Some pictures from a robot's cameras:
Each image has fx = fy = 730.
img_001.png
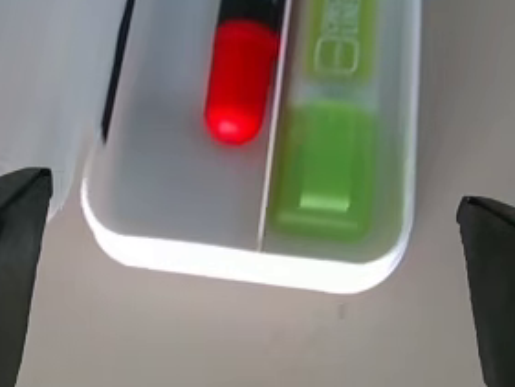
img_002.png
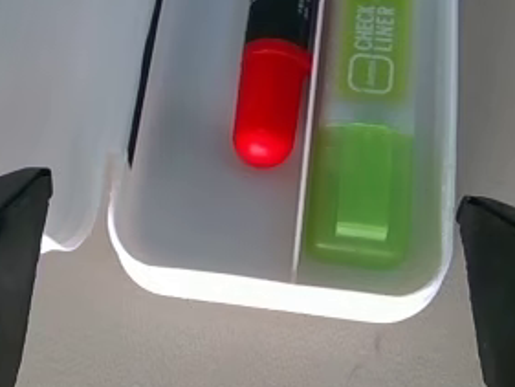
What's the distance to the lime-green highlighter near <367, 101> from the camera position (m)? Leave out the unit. 0.192
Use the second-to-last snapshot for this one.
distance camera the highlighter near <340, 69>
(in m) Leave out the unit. 0.199
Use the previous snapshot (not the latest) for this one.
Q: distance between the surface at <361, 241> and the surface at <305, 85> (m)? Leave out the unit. 0.045
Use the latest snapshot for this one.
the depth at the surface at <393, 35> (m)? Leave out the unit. 0.199
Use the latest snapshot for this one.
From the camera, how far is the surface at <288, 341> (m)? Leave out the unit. 0.182
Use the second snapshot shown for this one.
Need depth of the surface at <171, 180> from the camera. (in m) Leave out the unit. 0.196
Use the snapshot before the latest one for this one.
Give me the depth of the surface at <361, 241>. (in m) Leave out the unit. 0.188
